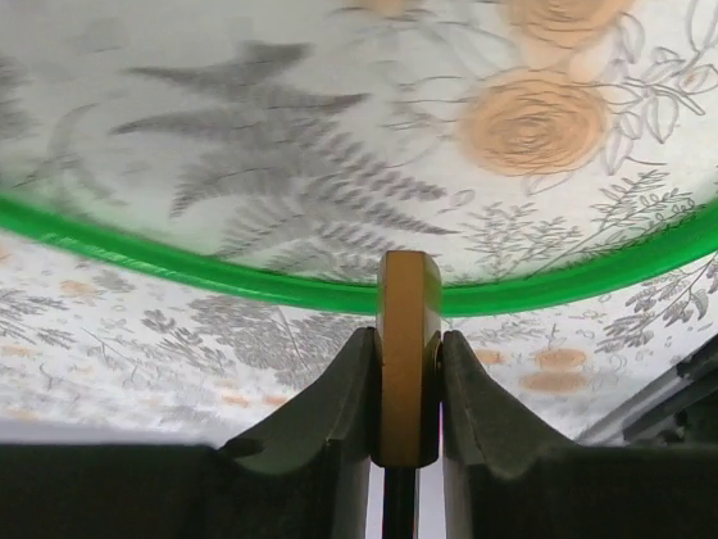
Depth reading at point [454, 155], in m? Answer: 0.157
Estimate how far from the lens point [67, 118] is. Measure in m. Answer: 0.166
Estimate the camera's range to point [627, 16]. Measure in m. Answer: 0.111
